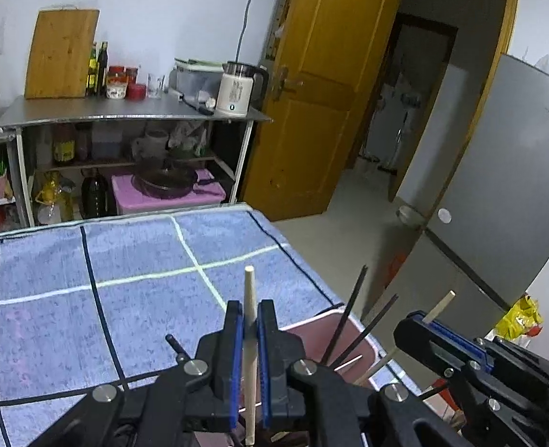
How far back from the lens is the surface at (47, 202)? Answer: about 42.0 inches
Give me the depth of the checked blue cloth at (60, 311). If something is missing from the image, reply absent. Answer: about 11.7 inches
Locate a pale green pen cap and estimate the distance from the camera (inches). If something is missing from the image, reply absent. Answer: absent
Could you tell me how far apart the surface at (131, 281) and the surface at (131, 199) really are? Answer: about 36.7 inches
